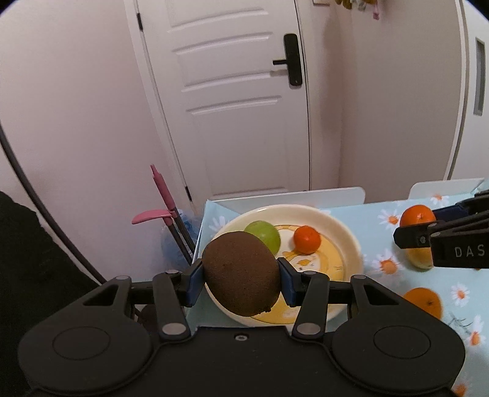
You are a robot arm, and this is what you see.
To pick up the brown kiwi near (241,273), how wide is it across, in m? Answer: roughly 0.043 m
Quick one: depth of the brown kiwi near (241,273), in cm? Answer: roughly 12.3 cm
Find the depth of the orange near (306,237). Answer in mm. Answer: roughly 289 mm
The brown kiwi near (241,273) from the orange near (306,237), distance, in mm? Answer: roughly 186 mm
